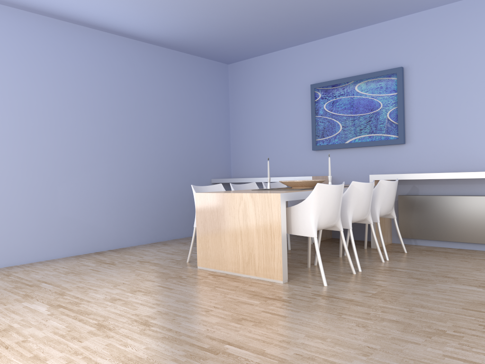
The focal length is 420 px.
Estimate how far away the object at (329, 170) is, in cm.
412.8
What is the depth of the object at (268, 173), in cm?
463.2
